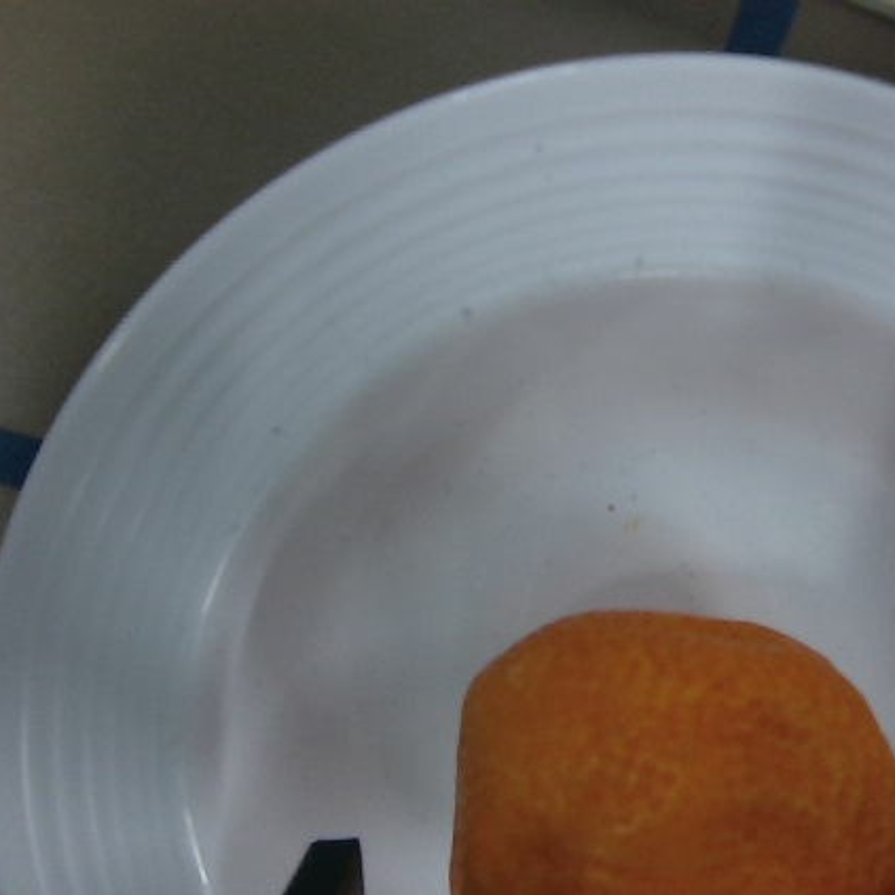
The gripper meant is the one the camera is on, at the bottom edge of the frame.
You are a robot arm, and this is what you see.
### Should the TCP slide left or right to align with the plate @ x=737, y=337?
Going by the photo, right.

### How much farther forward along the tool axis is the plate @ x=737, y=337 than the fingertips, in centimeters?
I'd say 1.3 cm.

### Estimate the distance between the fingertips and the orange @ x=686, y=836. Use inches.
roughly 1.4 in

